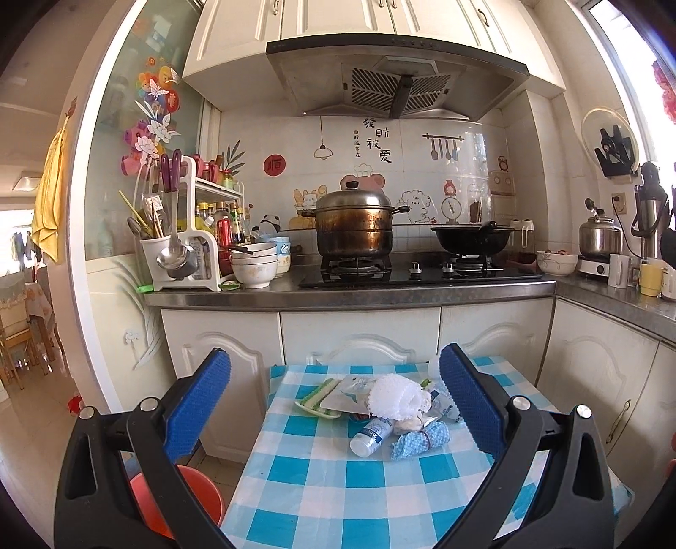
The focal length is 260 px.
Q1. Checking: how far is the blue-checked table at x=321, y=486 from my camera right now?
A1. Looks like 27.5 cm.

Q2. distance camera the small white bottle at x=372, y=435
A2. About 33.8 cm.

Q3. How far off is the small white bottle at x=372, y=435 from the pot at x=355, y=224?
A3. 56.9 cm or so.

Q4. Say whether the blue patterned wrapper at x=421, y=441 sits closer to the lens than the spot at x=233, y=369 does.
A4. Yes.

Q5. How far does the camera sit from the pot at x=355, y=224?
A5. Its depth is about 74.8 cm.

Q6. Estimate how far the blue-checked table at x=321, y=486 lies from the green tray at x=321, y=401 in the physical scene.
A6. 16.1 cm or so.

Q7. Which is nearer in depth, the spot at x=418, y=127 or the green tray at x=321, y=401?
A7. The green tray at x=321, y=401 is nearer the lens.

